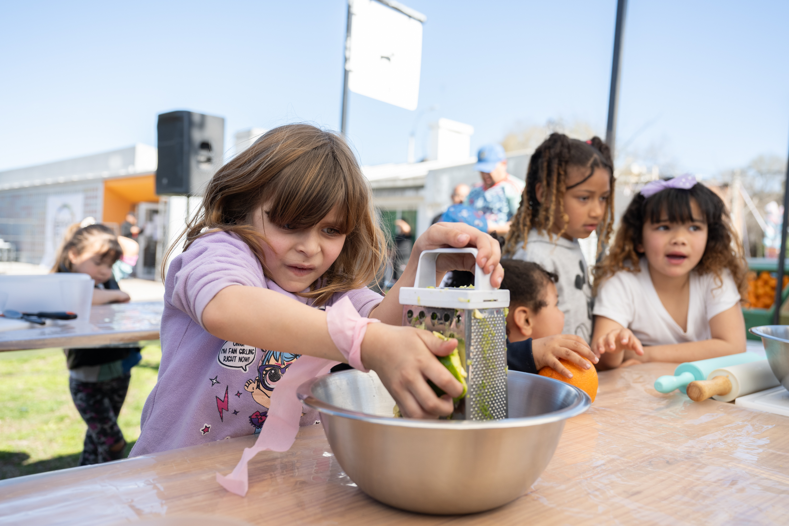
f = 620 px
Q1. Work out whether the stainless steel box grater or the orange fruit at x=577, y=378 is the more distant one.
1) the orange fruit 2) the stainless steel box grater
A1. 1

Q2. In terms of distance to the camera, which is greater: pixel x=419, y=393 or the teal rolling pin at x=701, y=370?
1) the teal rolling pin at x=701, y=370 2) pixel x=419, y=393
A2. 1

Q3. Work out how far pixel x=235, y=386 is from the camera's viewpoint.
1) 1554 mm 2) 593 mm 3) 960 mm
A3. 3

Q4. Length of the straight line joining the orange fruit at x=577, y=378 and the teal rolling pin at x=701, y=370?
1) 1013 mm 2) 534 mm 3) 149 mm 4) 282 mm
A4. 4

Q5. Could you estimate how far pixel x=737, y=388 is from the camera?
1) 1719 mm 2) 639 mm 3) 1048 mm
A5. 3

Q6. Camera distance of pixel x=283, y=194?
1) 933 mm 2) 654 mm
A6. 1

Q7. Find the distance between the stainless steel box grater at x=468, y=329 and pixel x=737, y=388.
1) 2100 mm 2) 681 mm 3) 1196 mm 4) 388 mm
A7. 2

